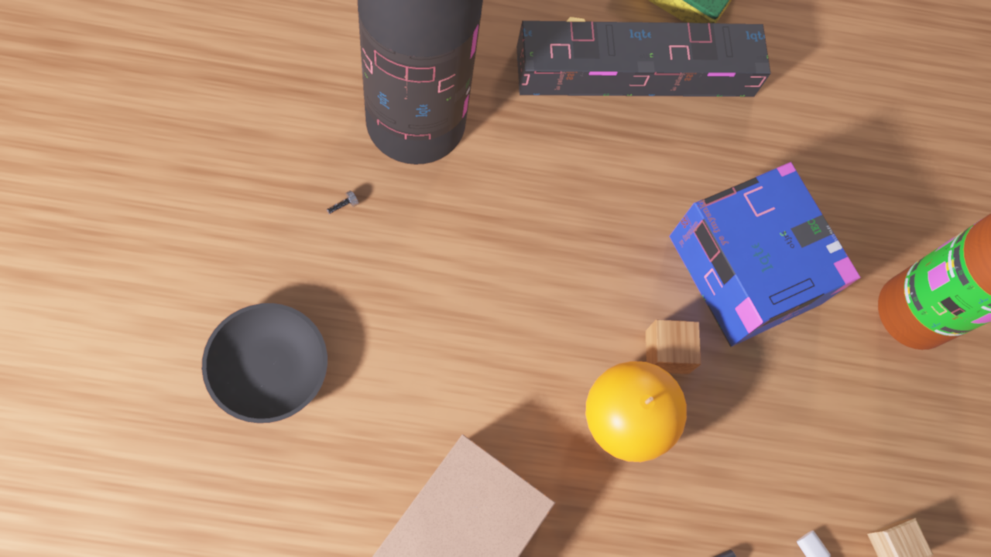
I want to know how far the block at (673, 346) is from the camera. Answer in m. 0.656 m.
What's the camera's distance to the bowl at (264, 363)? Answer in m. 0.652 m.
What distance is the spot at (514, 83) from the camera at? Answer in m. 0.744 m.
camera distance: the box at (762, 254) less than the spot at (776, 111)? Yes or no? Yes.
how far is the box at (762, 254) from the spot at (629, 140) in real life
Answer in m. 0.150 m.
What's the camera's distance to the spot at (629, 140)? Answer in m. 0.738 m.
What's the depth of the spot at (622, 55) in this frame? Answer in m. 0.718 m.
